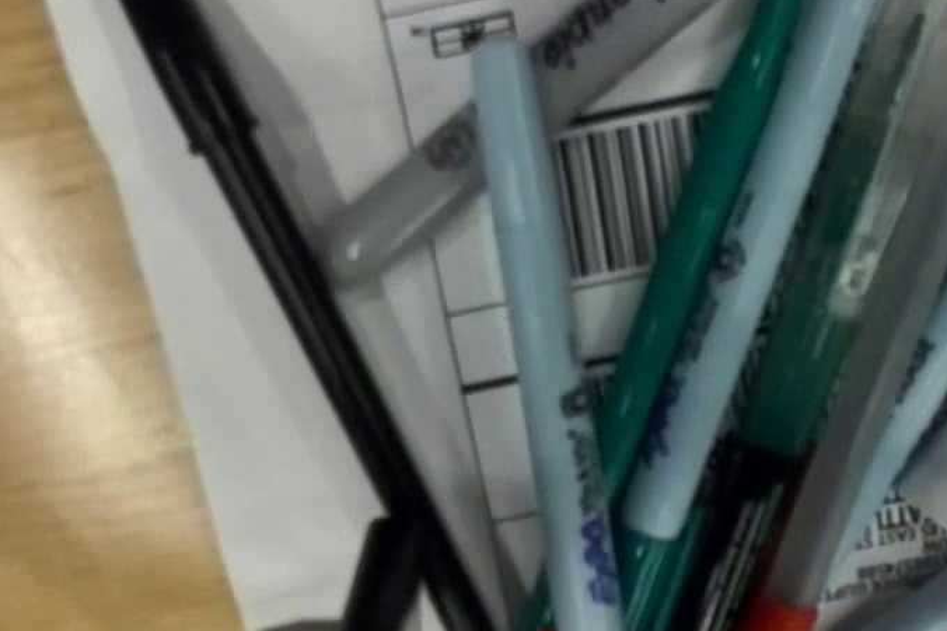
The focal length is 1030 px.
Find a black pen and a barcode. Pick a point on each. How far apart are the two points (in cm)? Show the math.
Black pen: at (174, 35), depth ≈ 13.4 cm
Barcode: at (622, 154), depth ≈ 15.6 cm
Offset in the image plane ≈ 6.1 cm
Depth offset = 15.6 − 13.4 = 2.2 cm
Straight-line distance = √(offset in the image plane² + depth offset²) = √(6.1² + 2.2²) = 6.5 cm
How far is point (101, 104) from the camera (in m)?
0.15
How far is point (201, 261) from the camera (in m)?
0.16
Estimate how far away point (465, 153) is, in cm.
14.7
